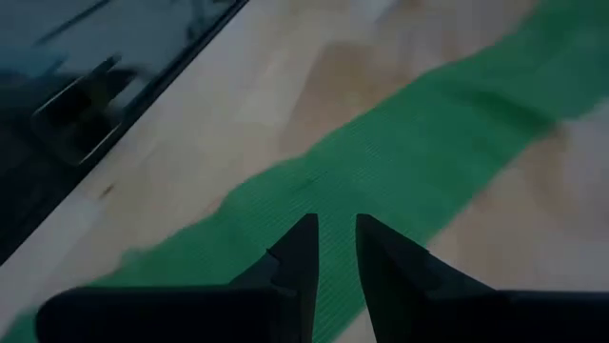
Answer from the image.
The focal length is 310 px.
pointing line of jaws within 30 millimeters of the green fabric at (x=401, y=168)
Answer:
no
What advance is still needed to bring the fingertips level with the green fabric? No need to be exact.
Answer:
The gripper's remaining advance to be level with the green fabric is 99 millimeters.
